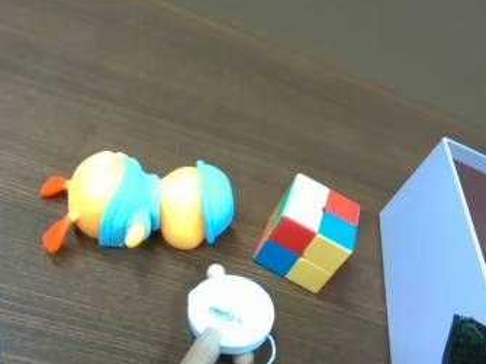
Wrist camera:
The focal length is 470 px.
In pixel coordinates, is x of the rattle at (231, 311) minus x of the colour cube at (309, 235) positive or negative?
Negative.
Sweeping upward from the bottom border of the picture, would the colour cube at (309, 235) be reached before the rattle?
No.
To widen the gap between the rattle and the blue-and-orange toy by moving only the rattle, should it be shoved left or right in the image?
Right.
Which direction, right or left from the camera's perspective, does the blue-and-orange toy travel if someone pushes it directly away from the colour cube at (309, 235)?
Left.
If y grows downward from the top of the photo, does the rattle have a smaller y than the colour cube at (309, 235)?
No.
